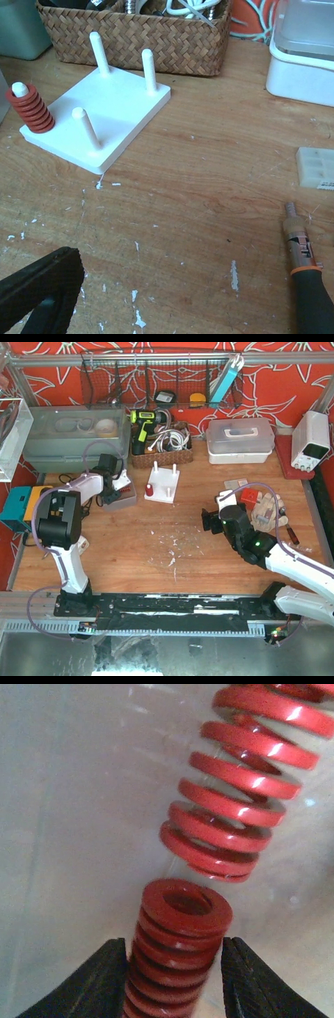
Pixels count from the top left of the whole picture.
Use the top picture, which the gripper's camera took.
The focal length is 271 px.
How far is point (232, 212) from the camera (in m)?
0.288
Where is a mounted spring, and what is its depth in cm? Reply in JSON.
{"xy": [30, 107], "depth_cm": 28.7}
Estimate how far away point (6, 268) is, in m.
0.242
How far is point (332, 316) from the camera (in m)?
0.206
